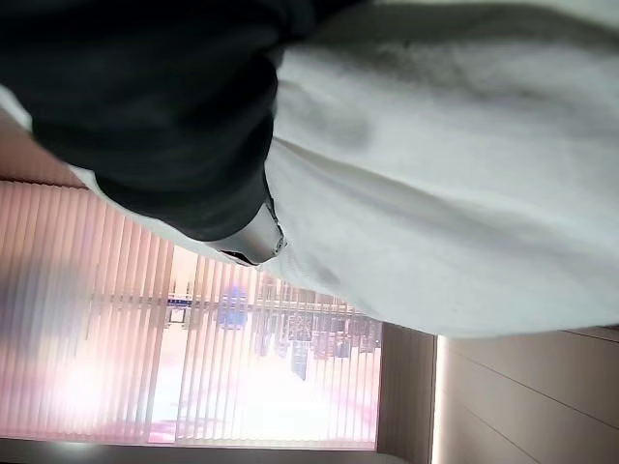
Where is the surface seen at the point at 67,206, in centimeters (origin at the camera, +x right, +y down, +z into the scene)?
(-144.3, -26.0, 194.1)

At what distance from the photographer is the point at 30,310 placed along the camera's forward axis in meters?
1.860

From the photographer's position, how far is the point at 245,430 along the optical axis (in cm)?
195.2

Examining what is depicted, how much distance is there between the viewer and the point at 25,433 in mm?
1799

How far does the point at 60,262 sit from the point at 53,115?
7.320 feet

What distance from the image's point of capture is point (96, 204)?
1.964 m

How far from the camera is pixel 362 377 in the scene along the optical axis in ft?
6.824

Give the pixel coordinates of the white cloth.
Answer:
(455, 193)

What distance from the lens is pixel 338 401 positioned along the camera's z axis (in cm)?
204.4

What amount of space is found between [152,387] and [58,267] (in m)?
0.949

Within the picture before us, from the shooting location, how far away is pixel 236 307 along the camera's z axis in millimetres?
2021

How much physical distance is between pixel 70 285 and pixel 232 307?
1.006 m

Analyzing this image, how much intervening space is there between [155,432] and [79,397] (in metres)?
0.502

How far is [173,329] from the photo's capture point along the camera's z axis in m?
1.961

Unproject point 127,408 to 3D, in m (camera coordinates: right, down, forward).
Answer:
(-1.031, 0.993, 1.885)
